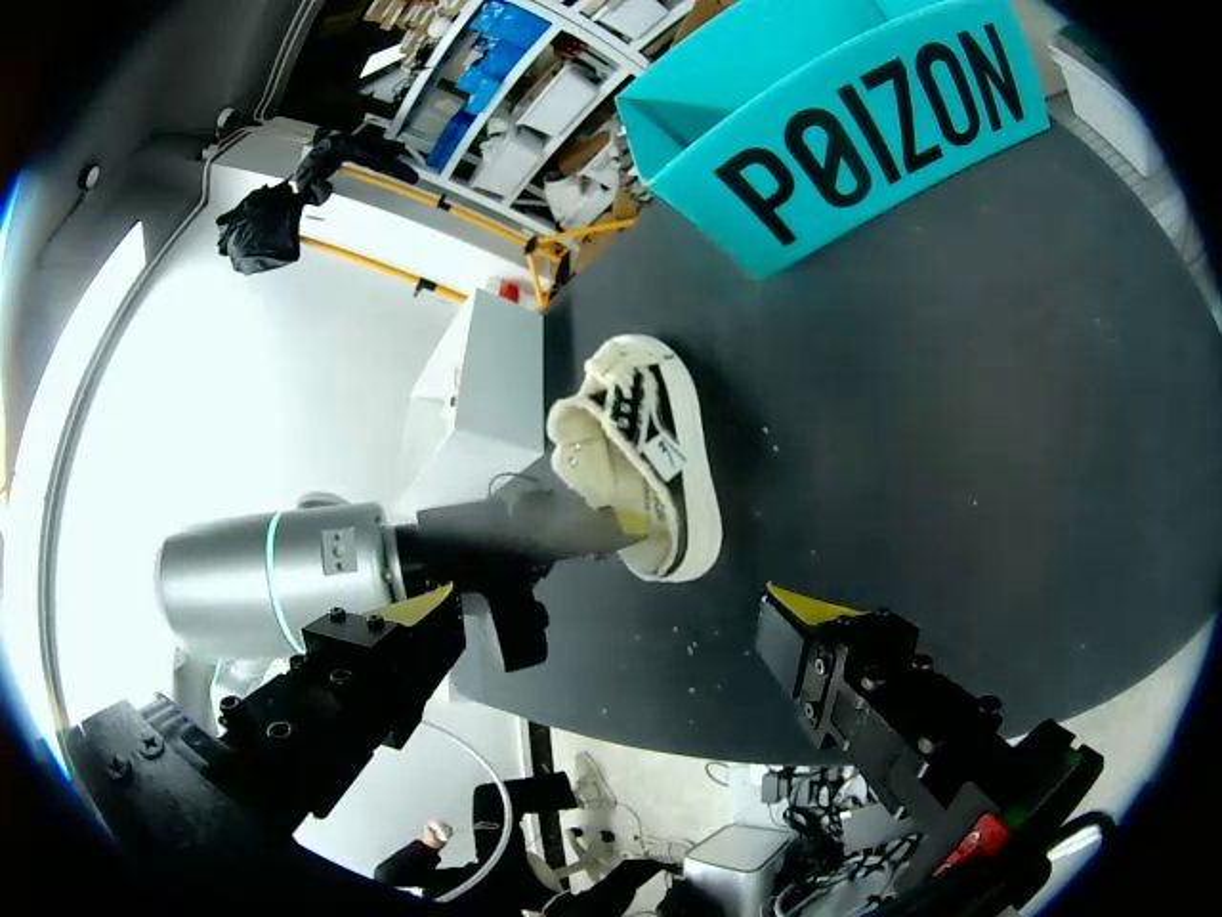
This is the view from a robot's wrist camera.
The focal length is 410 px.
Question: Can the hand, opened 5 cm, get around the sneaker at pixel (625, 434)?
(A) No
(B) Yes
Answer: A

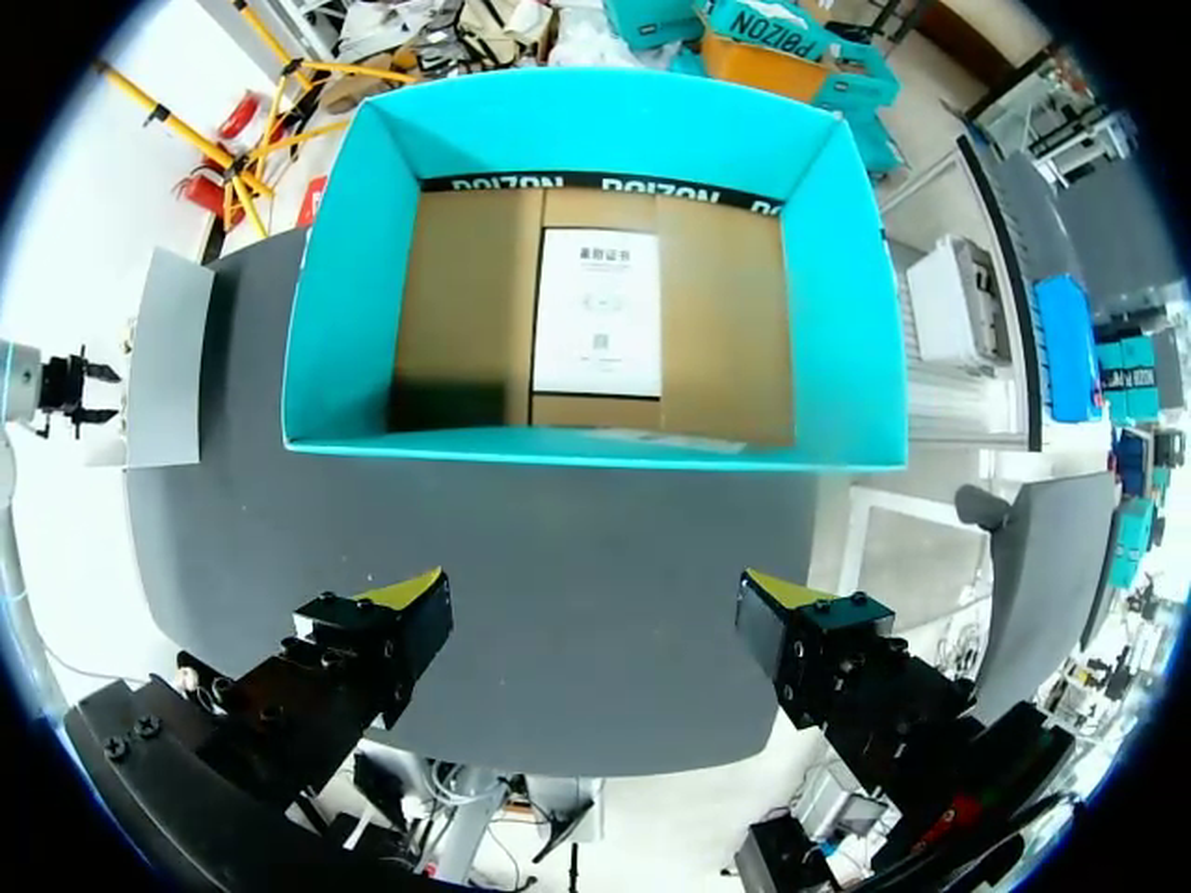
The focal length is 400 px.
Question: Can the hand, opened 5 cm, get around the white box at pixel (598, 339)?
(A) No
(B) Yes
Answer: A

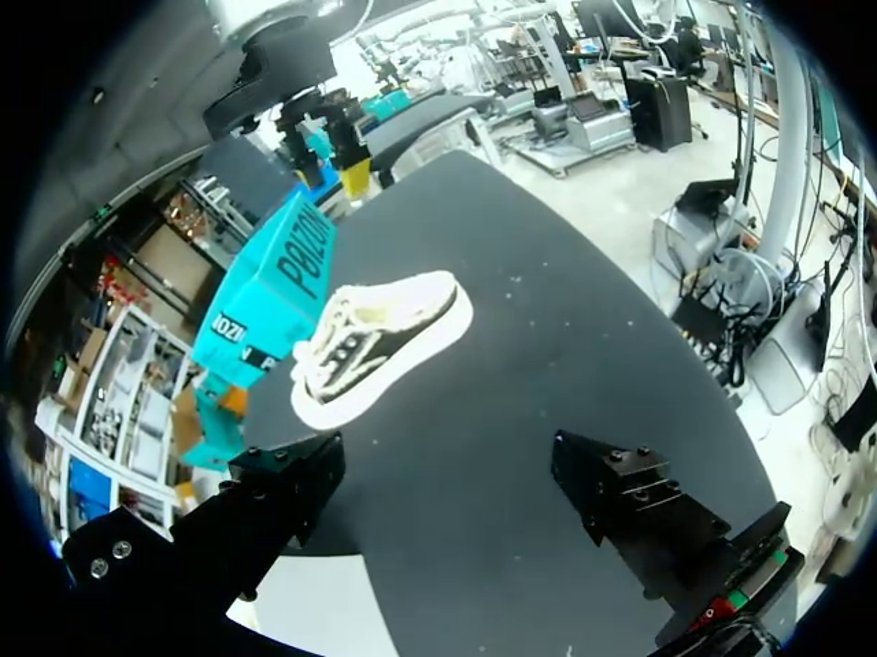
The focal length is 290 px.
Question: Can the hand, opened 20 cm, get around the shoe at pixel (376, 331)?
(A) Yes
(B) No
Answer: A

